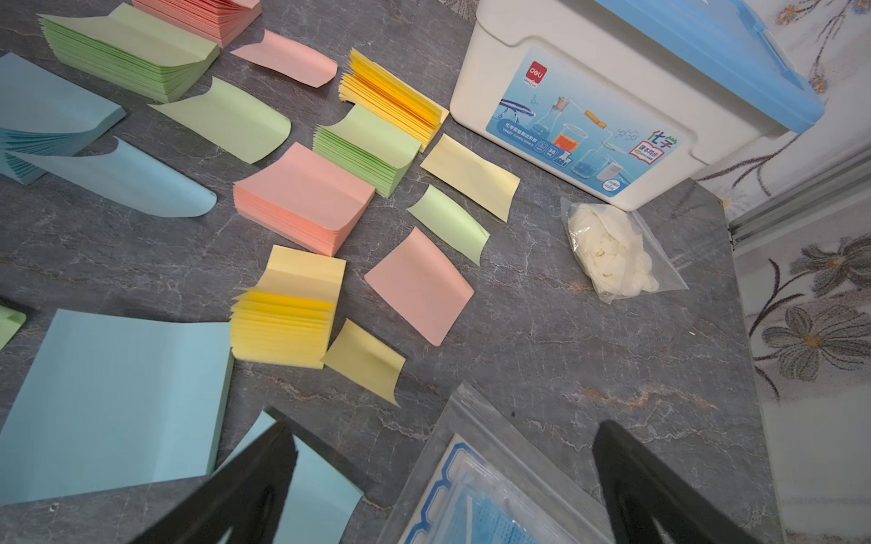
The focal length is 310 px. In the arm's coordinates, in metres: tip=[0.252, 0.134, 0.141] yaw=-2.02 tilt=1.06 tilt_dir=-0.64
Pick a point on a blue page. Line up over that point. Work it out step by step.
Blue page: at (320, 490)
Where the gripper would land: (380, 455)
Gap right in the image ≈ -0.034 m
Gap up in the image ≈ -0.017 m
Image right, in the arm's axes = (cos(yaw), sin(yaw)) = (cos(-2.02), sin(-2.02)) = (-0.434, -0.901)
Image up, in the arm's axes = (-sin(yaw), cos(yaw)) = (0.901, -0.434)
Move = gap right × image right + gap up × image up = -0.034 × (-0.434, -0.901) + (-0.017) × (0.901, -0.434) = (-0.001, 0.038) m
New position = tip + move = (0.252, 0.134) + (-0.001, 0.038) = (0.251, 0.172) m
Distance to move = √((-0.001)² + 0.038²) = 0.038 m
Lined up already (within 0.02 m)? 0.038 ≥ 0.02, so no
